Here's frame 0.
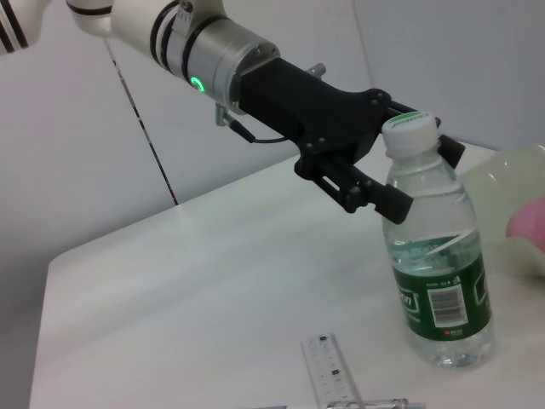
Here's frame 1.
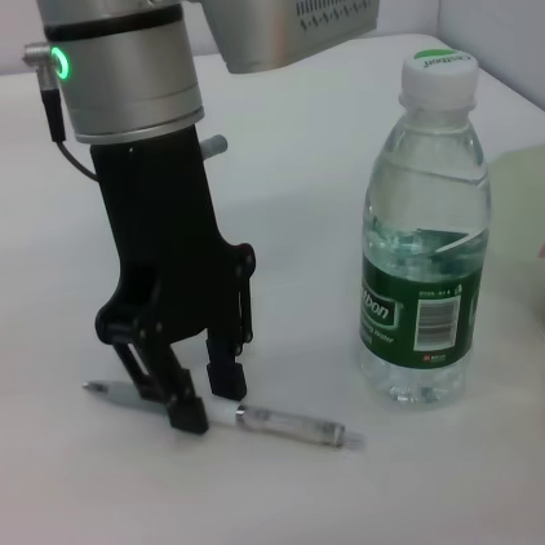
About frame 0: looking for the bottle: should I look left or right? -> Right.
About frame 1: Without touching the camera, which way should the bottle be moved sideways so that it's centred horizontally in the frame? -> Left.
